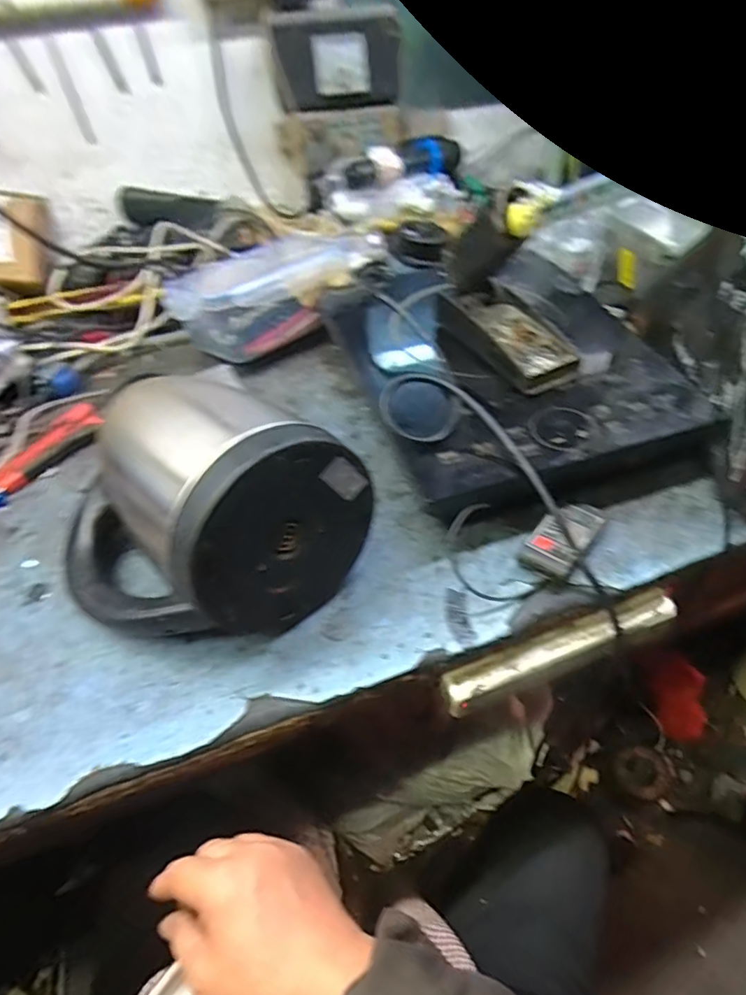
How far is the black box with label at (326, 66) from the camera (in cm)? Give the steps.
Edges: (272, 57), (400, 57)
Real size: about 16.6 cm
Size in pixels = 400 - 272 = 128 px
Focal length: about 560 px
Distance from the camera = focal length * real size / size in pixels = 560 * 16.6 / 128 = 72.6 cm
